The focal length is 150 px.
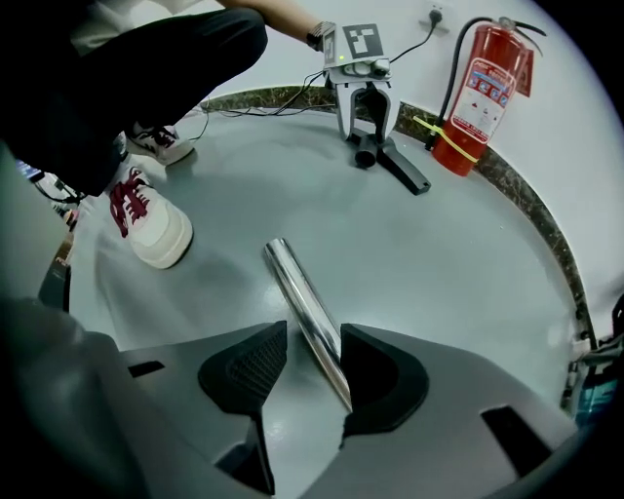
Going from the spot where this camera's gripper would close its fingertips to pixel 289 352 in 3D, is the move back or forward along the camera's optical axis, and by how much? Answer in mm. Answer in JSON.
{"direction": "forward", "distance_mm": 29}

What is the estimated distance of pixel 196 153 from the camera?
338mm

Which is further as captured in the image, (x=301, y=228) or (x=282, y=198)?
(x=282, y=198)

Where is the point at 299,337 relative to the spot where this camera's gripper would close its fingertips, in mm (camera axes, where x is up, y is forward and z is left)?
(-38, 36, 7)

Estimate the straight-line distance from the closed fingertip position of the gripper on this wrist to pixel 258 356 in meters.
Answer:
0.045

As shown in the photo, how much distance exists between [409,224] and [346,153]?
21.3 cm

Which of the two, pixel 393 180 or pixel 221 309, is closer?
pixel 221 309

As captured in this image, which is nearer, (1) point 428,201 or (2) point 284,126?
(1) point 428,201

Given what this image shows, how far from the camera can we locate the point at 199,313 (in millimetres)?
148

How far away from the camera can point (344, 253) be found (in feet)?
0.607

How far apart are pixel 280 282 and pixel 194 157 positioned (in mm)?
479

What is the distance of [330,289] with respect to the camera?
0.165 metres

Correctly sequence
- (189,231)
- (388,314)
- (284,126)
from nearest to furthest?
(388,314) → (189,231) → (284,126)

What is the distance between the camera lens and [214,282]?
0.167m

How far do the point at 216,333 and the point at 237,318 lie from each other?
0.033 metres

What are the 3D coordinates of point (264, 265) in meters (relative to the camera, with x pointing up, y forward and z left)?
(-0.018, 0.178, 0.060)

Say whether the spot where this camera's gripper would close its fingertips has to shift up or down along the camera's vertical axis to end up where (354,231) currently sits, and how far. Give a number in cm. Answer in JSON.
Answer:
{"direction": "up", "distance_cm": 8.1}

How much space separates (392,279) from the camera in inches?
6.69

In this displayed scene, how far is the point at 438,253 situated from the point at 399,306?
11.1 centimetres

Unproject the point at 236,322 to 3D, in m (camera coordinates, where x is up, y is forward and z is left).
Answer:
(-0.080, 0.147, 0.087)

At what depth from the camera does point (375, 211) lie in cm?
21.7

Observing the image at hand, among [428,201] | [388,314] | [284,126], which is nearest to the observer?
[388,314]

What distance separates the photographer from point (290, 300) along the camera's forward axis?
153 mm

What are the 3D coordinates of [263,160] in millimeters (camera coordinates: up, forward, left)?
(199, 284, 108)

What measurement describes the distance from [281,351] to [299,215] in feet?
0.563

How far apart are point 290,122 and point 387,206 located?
442 mm

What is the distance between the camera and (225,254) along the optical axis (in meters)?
0.184
